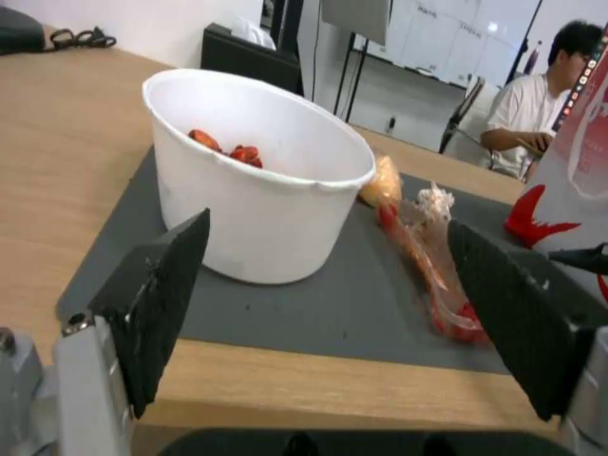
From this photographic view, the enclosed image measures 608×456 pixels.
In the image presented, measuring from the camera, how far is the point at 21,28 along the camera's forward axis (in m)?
0.520

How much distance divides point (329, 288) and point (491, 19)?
345.3 centimetres

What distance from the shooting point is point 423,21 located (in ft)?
9.098

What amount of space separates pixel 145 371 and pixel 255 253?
0.185m

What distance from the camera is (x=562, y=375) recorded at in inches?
2.97

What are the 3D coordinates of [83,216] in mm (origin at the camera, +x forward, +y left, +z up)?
(286, 207, 8)

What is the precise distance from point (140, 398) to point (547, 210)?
0.626 metres

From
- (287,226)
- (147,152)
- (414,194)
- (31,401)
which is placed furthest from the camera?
(414,194)

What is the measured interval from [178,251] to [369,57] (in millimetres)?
3098

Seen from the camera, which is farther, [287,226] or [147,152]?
[147,152]

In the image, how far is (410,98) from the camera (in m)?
3.162

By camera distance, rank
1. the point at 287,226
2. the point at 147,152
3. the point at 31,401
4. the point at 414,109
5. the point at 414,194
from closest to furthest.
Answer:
the point at 31,401 < the point at 287,226 < the point at 147,152 < the point at 414,194 < the point at 414,109

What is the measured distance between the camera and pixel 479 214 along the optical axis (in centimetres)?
61.2

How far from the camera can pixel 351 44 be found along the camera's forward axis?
266.9 centimetres

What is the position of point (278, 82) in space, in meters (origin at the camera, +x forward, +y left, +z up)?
(0.658, 0.052, 0.236)

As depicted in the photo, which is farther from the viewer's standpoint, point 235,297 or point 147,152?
point 147,152

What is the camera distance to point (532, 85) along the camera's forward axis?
1923mm

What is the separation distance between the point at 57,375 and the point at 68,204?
28.9 centimetres

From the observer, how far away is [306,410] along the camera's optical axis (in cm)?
21.7

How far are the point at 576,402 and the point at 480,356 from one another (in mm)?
267

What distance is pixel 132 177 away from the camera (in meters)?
0.354

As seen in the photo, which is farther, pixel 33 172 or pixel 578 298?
pixel 33 172

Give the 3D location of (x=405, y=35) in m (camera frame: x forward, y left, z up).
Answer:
(2.780, -0.926, 1.320)
